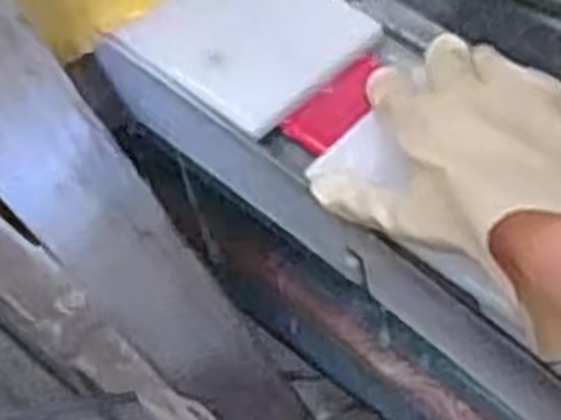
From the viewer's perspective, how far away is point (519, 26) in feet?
4.667

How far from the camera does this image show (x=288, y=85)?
58.6 centimetres

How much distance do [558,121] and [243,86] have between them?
19.8 centimetres

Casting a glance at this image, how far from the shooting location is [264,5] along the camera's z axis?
1.961ft

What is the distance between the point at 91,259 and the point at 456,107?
0.844 feet

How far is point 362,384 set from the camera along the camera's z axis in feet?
2.506

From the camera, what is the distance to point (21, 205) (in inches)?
23.45

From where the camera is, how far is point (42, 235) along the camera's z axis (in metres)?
0.610

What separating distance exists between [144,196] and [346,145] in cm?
15.5

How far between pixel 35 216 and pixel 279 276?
20.5cm

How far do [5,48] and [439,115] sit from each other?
0.726 feet

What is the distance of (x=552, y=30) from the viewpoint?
140.2 centimetres

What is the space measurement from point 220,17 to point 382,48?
90mm

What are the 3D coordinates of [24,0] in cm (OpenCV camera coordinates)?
(-13.9, -11.3, 60.9)

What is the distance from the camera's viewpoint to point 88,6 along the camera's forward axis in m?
0.619

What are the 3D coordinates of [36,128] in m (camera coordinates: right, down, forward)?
(-0.127, -0.042, 0.575)

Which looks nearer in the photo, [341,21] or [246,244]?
[341,21]

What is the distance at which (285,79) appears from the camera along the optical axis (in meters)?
0.586

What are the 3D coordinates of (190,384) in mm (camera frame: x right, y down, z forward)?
(-61, 120, 722)

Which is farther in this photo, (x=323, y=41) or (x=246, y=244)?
(x=246, y=244)
